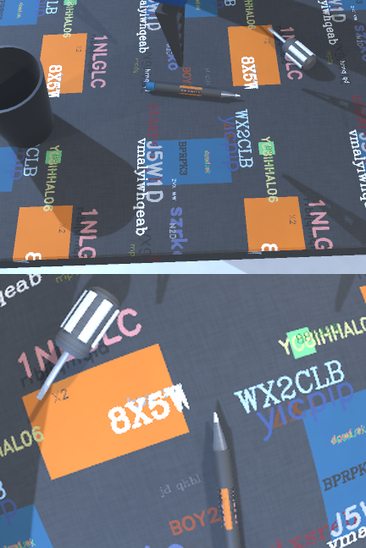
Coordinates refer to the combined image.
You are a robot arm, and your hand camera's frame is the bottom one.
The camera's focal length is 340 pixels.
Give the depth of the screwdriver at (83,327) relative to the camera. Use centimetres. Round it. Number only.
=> 18
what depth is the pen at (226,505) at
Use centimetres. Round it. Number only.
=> 19
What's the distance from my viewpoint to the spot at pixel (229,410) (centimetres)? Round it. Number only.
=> 20
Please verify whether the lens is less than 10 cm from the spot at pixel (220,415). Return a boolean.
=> false
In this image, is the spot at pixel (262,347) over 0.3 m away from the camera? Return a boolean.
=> false
